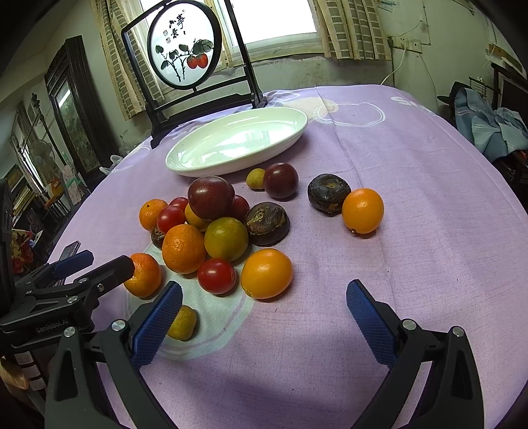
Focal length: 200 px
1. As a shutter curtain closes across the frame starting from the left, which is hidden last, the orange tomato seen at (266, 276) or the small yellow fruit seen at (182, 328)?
the orange tomato
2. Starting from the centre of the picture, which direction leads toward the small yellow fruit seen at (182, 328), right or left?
left
